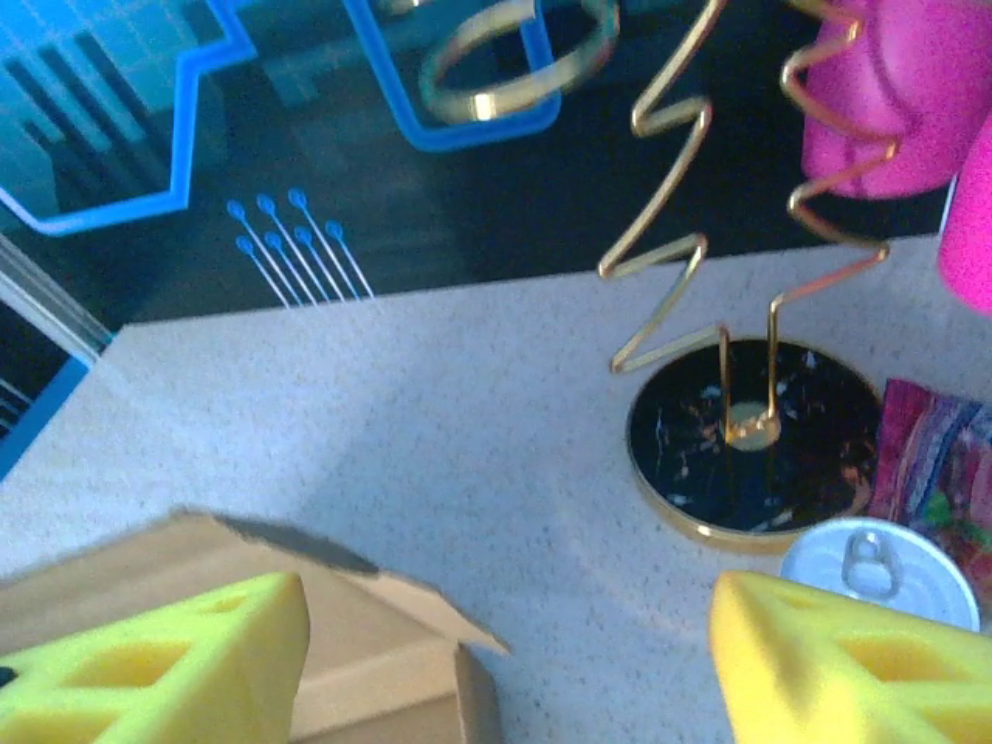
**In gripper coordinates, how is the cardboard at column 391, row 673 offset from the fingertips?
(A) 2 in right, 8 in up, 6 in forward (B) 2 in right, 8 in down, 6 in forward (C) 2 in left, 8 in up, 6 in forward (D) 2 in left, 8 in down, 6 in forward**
D

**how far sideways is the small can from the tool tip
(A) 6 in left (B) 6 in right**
B

